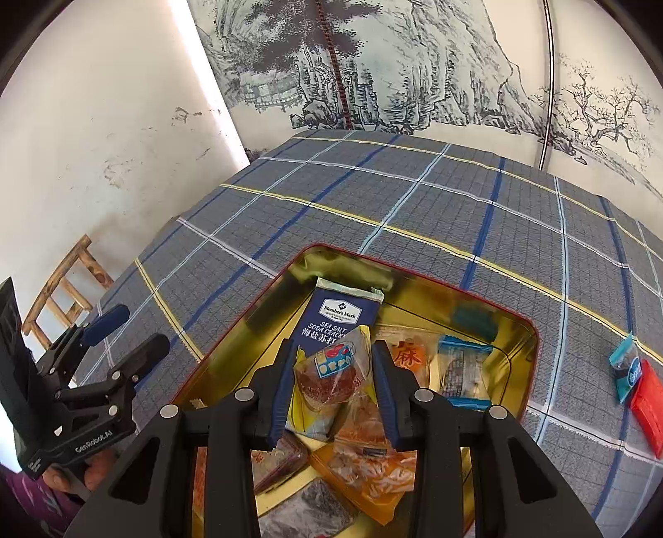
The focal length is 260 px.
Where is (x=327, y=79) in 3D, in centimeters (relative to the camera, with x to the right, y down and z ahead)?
(-1.3, -51.4, 50.2)

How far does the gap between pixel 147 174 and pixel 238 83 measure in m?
0.451

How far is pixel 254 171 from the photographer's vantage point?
0.447 metres

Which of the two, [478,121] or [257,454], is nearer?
[257,454]

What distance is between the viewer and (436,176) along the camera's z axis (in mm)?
317

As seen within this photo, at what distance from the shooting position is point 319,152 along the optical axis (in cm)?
44.1

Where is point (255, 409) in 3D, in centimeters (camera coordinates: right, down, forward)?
(-2.5, 4.2, 7.3)

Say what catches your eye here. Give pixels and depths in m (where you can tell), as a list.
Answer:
- clear-wrapped cake [327,375]
- tin [526,331]: 0.119 m

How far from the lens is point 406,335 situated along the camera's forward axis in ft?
0.559

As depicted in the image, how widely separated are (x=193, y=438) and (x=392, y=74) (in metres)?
0.654

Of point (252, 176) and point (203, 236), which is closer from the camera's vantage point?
point (203, 236)

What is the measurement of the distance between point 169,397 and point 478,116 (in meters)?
0.688

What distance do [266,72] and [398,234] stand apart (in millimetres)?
688

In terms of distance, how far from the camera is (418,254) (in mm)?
232

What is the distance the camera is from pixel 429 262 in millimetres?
224

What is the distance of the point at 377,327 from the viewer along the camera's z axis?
186mm

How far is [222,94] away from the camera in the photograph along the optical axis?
0.682m

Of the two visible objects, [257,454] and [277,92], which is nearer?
[257,454]
